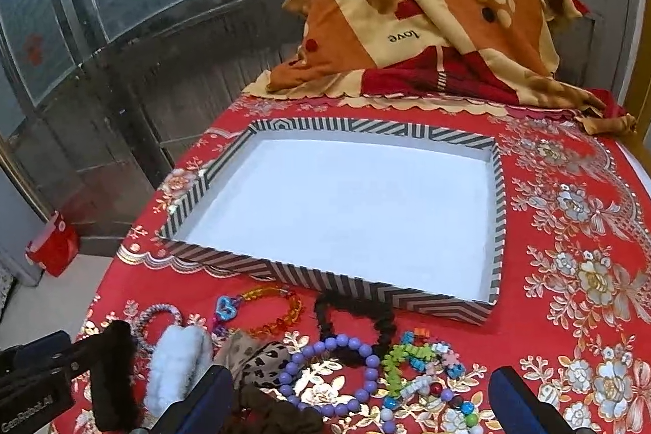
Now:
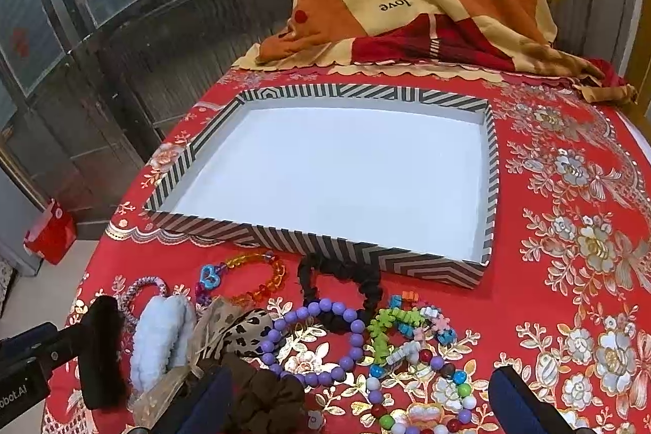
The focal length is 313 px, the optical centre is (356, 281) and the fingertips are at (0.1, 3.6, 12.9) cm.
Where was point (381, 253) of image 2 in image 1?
[395, 293]
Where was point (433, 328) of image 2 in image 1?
[443, 363]
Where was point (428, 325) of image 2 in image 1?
[439, 360]
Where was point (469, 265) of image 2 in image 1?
[478, 304]
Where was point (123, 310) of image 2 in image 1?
[136, 335]
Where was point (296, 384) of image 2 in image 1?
[316, 415]
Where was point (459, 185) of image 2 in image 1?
[466, 224]
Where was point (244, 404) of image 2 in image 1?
[267, 433]
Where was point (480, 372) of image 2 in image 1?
[486, 403]
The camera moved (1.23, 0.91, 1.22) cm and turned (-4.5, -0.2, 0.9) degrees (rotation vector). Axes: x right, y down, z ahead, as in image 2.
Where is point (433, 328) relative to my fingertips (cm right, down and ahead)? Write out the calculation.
Same point in image 1: (443, 363)
Lens distortion: too large to triangulate
Depth ≈ 19.8 cm
Right of the camera ≈ 5.0 cm
Down from the camera ≈ 3.1 cm
Offset = (right, down, depth) − fingertips = (5.0, 3.1, 19.8) − (0.1, 3.6, 12.9) = (4.9, -0.5, 6.9) cm
Is that point where the fingertips would close? no
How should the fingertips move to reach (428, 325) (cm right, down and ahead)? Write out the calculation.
Same point in image 1: (439, 360)
Lens distortion: too large to triangulate
Depth ≈ 21.3 cm
Right of the camera = (x − centre x) × depth / focal length = (428 − 356) × 21.3 / 313 = 4.9 cm
Down from the camera = (y − centre y) × depth / focal length = (325 − 281) × 21.3 / 313 = 3.0 cm
Offset = (right, down, depth) − fingertips = (4.9, 3.0, 21.3) − (0.1, 3.6, 12.9) = (4.8, -0.6, 8.4) cm
Is that point where the fingertips would close? no
